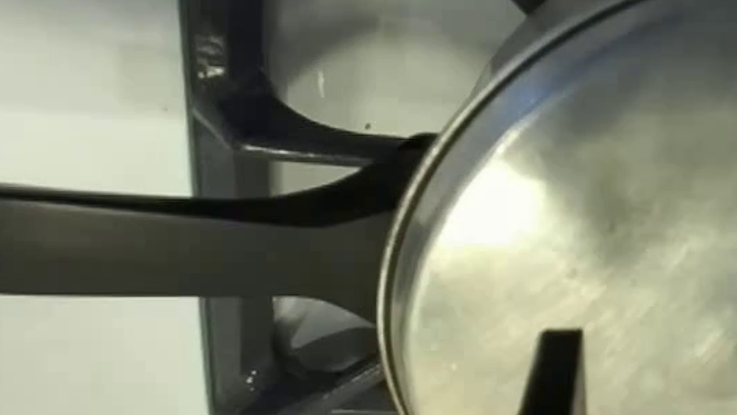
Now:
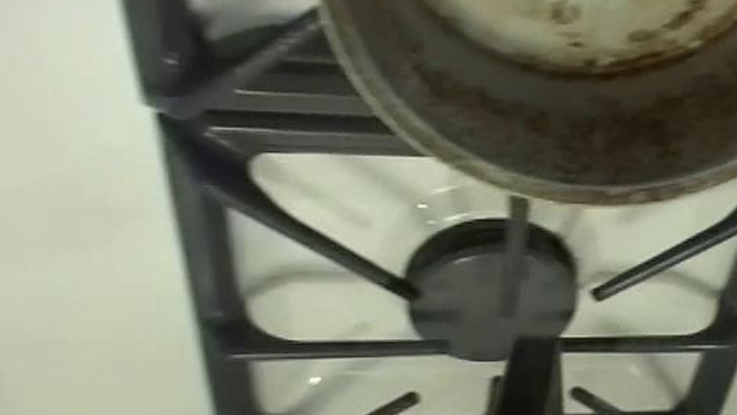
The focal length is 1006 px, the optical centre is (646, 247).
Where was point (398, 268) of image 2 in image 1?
out of view
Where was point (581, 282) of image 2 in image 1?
out of view
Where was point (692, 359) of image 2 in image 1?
out of view
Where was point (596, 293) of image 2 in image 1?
out of view
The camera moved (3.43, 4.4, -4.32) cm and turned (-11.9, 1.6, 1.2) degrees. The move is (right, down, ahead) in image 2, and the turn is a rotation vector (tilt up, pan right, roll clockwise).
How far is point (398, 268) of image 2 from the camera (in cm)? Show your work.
Same point in image 1: out of view, so can't triangulate
Estimated depth ≈ 48.3 cm
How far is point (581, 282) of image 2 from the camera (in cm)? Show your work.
Same point in image 1: out of view, so can't triangulate
Estimated depth ≈ 48.1 cm
